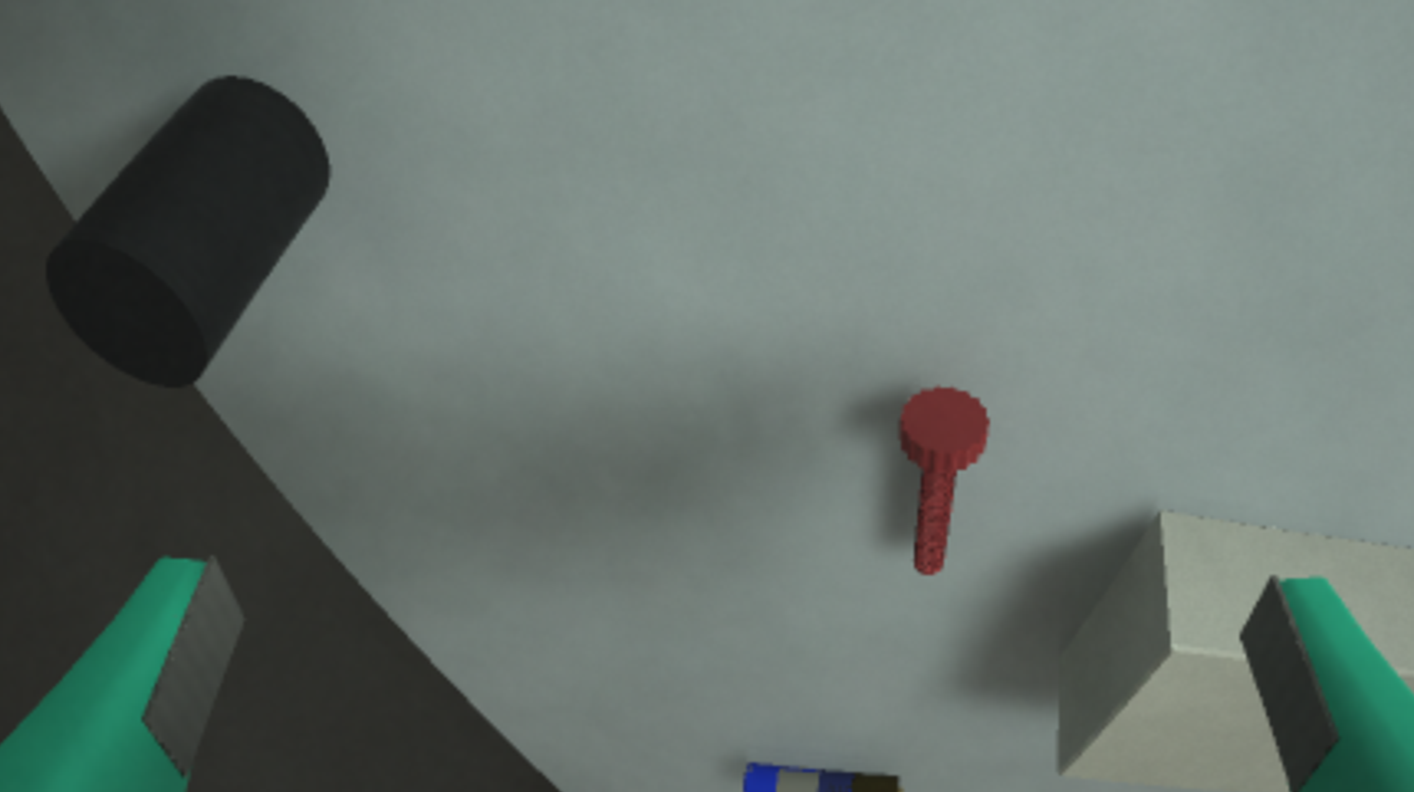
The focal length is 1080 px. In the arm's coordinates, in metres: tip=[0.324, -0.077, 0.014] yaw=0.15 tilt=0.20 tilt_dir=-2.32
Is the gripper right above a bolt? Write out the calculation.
Bolt: at (948, 445)
Going straight down, the gripper lands at: (825, 199)
Offset right in the image ≈ 0.023 m
Offset up in the image ≈ -0.036 m
Image right, in the arm's axes = (cos(yaw), sin(yaw)) = (cos(0.15), sin(0.15)) = (0.989, 0.149)
Image up, in the arm's axes = (-sin(yaw), cos(yaw)) = (-0.149, 0.989)
Move = offset right × image right + offset up × image up = 0.023 × (0.989, 0.149) + (-0.036) × (-0.149, 0.989) = (0.028, -0.032) m
Goal = tip + move = (0.324, -0.077) + (0.028, -0.032) = (0.352, -0.109) m
Length of the move = √(0.028² + (-0.032)²) = 0.043 m
Lined up (within 0.02 m)? 0.043 ≥ 0.02, so no
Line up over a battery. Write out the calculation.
Battery: at (823, 787)
Going straight down, the gripper lands at: (825, 199)
Offset right in the image ≈ 0.013 m
Offset up in the image ≈ -0.199 m
Image right, in the arm's axes = (cos(yaw), sin(yaw)) = (cos(0.15), sin(0.15)) = (0.989, 0.149)
Image up, in the arm's axes = (-sin(yaw), cos(yaw)) = (-0.149, 0.989)
Move = offset right × image right + offset up × image up = 0.013 × (0.989, 0.149) + (-0.199) × (-0.149, 0.989) = (0.043, -0.195) m
Goal = tip + move = (0.324, -0.077) + (0.043, -0.195) = (0.367, -0.272) m
Length of the move = √(0.043² + (-0.195)²) = 0.200 m
Lined up before moving (within 0.02 m)? 0.200 ≥ 0.02, so no
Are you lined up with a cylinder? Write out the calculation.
Cylinder: at (189, 231)
Going straight down, the gripper lands at: (825, 199)
Offset right in the image ≈ -0.084 m
Offset up in the image ≈ 0.008 m (as if seen from straight overhead; perspective puts the point's pixel below the landing spot)
Image right, in the arm's axes = (cos(yaw), sin(yaw)) = (cos(0.15), sin(0.15)) = (0.989, 0.149)
Image up, in the arm's axes = (-sin(yaw), cos(yaw)) = (-0.149, 0.989)
Move = offset right × image right + offset up × image up = -0.084 × (0.989, 0.149) + 0.008 × (-0.149, 0.989) = (-0.084, -0.005) m
Goal = tip + move = (0.324, -0.077) + (-0.084, -0.005) = (0.240, -0.082) m
Length of the move = √((-0.084)² + (-0.005)²) = 0.084 m
Lined up (within 0.02 m)? 0.084 ≥ 0.02, so no
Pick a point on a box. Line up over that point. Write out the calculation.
Box: at (1188, 665)
Going straight down, the gripper lands at: (825, 199)
Offset right in the image ≈ 0.072 m
Offset up in the image ≈ -0.066 m
Image right, in the arm's axes = (cos(yaw), sin(yaw)) = (cos(0.15), sin(0.15)) = (0.989, 0.149)
Image up, in the arm's axes = (-sin(yaw), cos(yaw)) = (-0.149, 0.989)
Move = offset right × image right + offset up × image up = 0.072 × (0.989, 0.149) + (-0.066) × (-0.149, 0.989) = (0.081, -0.055) m
Goal = tip + move = (0.324, -0.077) + (0.081, -0.055) = (0.405, -0.132) m
Length of the move = √(0.081² + (-0.055)²) = 0.098 m
Lined up before moving (within 0.02 m)? 0.098 ≥ 0.02, so no
